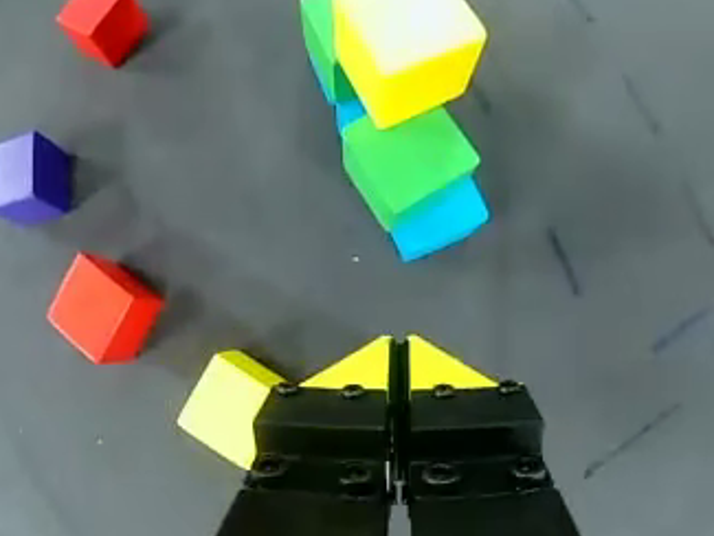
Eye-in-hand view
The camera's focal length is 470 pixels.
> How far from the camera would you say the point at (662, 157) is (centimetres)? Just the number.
18.9
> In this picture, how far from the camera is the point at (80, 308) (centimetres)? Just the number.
14.8
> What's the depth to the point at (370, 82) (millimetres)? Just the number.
110
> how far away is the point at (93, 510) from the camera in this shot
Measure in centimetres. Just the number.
16.8
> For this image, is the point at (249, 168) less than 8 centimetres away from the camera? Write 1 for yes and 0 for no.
0
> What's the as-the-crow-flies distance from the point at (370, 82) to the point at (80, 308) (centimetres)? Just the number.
12.9
